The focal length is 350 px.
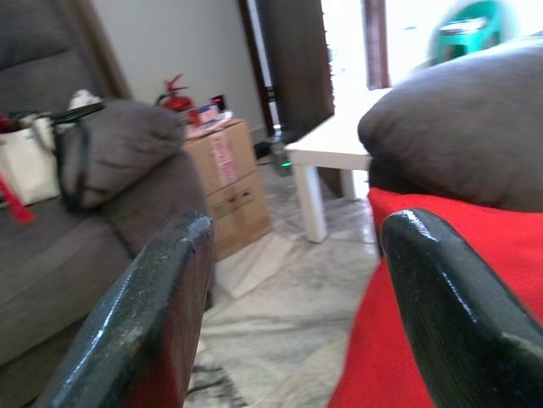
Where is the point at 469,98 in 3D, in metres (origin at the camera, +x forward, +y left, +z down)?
(0.438, -0.253, -0.134)

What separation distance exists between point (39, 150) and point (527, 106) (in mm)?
906

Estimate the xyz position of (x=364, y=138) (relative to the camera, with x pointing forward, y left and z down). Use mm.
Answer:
(505, -135, -93)

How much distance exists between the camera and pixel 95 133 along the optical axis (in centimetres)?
74.0

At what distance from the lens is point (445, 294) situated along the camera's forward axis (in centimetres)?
6.6

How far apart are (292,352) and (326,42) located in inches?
35.94

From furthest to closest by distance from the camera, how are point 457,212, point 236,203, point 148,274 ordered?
point 236,203 > point 457,212 > point 148,274

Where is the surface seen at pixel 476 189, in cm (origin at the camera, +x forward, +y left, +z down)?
(40.1, -23.9, -1.5)

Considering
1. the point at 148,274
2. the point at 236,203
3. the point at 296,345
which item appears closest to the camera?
the point at 148,274

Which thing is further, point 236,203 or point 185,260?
point 236,203

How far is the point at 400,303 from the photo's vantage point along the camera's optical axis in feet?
0.298

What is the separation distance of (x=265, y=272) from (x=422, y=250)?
1.016 meters

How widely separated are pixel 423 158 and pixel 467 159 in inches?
1.99

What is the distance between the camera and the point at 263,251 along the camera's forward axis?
116.0 centimetres

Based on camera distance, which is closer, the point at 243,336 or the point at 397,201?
the point at 397,201

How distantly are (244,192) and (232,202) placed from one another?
0.056m

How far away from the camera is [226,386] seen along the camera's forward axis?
0.791 metres

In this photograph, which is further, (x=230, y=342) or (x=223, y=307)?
(x=223, y=307)

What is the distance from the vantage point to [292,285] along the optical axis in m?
1.001

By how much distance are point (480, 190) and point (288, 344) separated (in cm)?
60.8

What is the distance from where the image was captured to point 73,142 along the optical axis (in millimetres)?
761

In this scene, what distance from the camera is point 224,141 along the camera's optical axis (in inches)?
41.46

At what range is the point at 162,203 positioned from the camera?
0.820 meters
